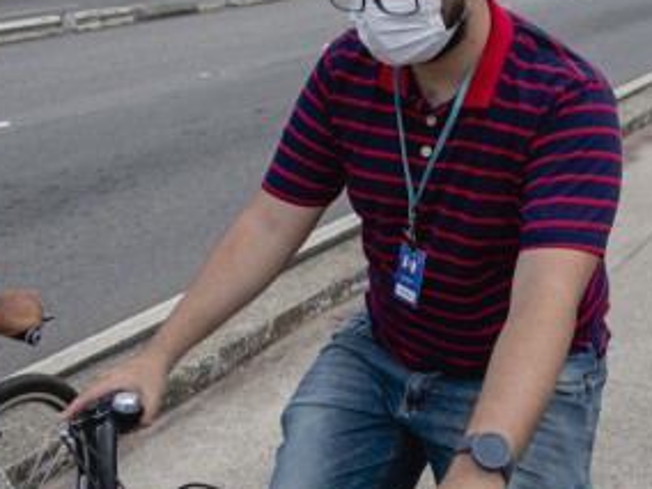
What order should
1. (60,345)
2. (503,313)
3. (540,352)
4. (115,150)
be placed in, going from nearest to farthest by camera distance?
(540,352)
(503,313)
(60,345)
(115,150)

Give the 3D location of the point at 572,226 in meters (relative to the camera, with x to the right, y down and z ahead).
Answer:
(0.45, -0.03, 2.12)

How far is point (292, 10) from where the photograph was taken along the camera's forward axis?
1798 centimetres

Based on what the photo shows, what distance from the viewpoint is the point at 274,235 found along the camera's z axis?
2.56 m

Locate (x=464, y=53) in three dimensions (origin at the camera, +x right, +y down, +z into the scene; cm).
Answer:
(27, -38, 232)

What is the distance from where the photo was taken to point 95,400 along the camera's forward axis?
1.99 meters

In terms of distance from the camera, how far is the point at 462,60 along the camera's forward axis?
232 cm

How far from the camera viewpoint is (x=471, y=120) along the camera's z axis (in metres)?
2.27

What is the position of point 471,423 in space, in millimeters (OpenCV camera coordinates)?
(244, 304, 1926)

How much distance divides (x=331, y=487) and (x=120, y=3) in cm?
1781

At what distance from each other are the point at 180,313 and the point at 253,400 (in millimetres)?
2419

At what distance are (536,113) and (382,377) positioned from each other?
71 cm

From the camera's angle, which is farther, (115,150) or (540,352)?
(115,150)

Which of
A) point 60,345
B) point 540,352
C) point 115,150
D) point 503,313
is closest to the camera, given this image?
point 540,352

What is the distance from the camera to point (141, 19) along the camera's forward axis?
16723mm

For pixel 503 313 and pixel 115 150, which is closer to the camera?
pixel 503 313

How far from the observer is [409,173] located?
2.36 m

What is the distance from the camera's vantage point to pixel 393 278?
248cm

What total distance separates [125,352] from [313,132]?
281cm

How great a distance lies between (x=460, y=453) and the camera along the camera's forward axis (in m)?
1.81

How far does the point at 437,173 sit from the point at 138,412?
2.56ft

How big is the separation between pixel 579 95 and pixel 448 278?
1.45 ft
